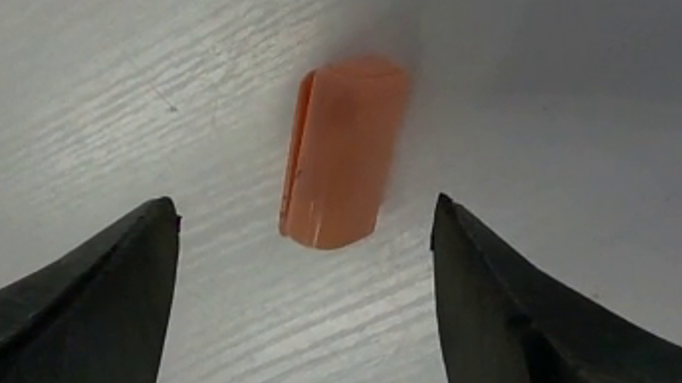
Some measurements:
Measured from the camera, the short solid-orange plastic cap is 160 mm away.
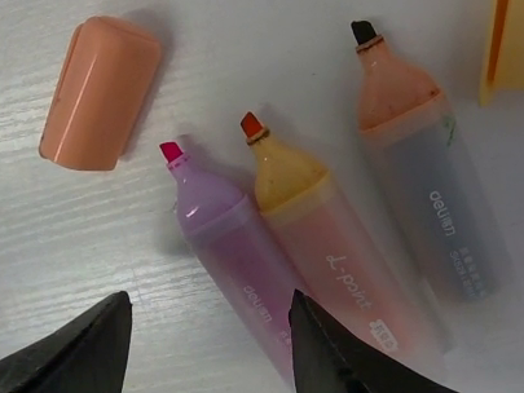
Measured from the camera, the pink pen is 147 mm away.
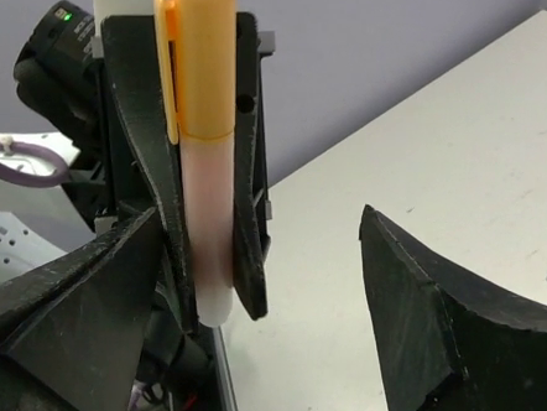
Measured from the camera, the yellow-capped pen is 109 mm away.
